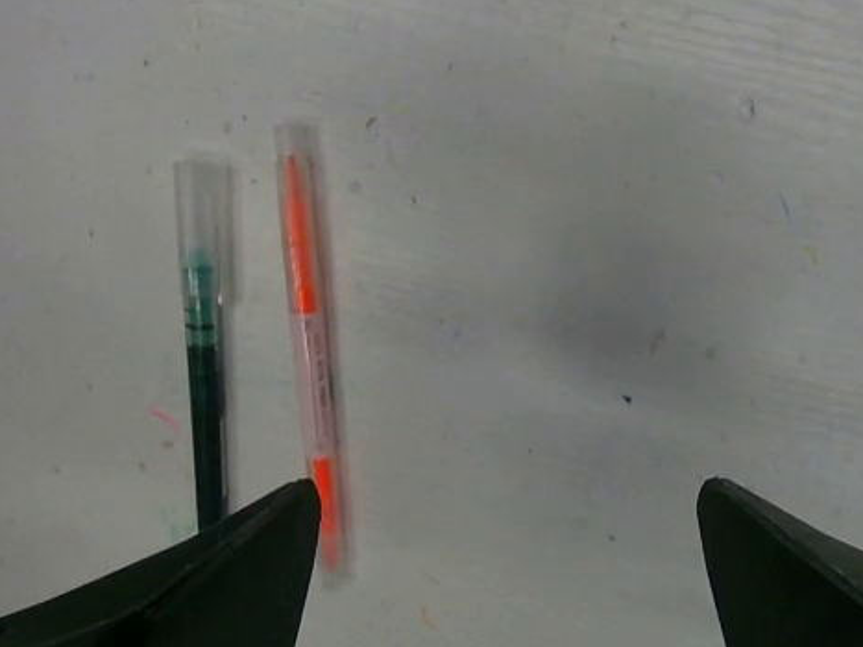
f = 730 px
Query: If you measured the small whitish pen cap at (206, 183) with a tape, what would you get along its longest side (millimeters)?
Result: 31 mm
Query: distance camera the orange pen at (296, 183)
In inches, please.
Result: 8.4 in
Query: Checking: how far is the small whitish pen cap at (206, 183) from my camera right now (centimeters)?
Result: 21.8 cm
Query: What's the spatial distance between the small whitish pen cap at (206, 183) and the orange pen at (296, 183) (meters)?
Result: 0.029 m
